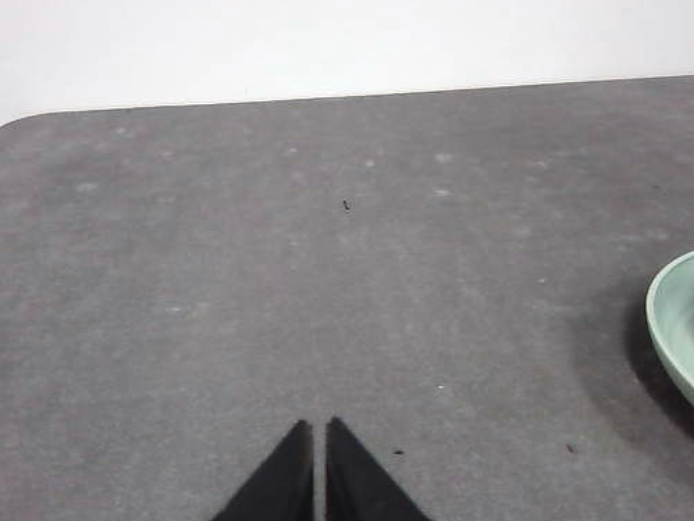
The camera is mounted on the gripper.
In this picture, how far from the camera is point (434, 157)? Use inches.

21.8 in

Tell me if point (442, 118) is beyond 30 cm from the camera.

yes

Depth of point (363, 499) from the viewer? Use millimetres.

88 mm

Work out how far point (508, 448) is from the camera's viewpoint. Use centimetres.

27.0 cm

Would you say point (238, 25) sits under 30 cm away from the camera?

no

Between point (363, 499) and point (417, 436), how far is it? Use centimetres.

19.5 cm

